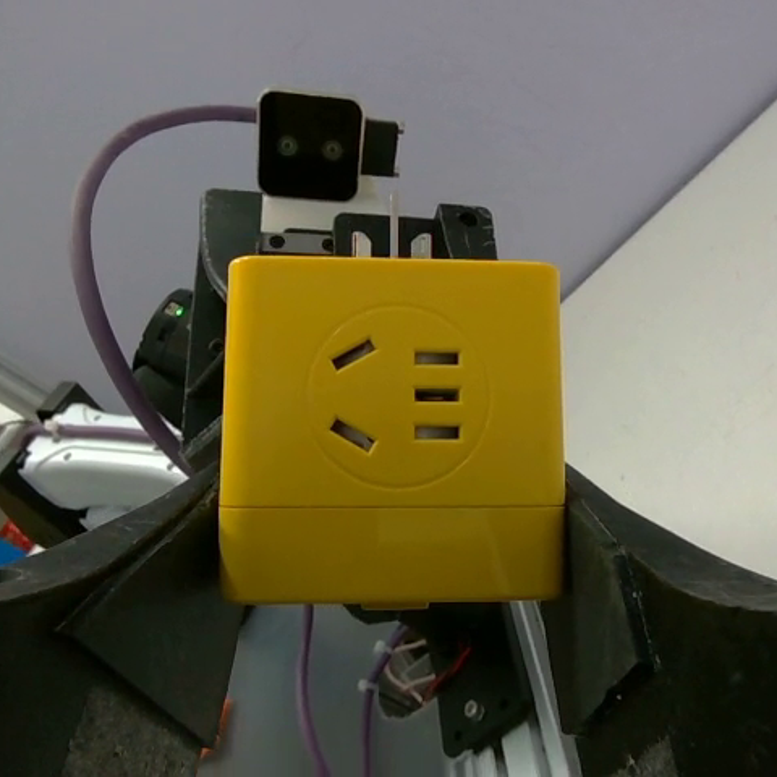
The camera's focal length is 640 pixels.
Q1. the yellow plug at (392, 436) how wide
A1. Looks like 5.6 centimeters.

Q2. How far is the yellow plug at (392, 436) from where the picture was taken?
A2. Somewhere near 10.5 centimeters.

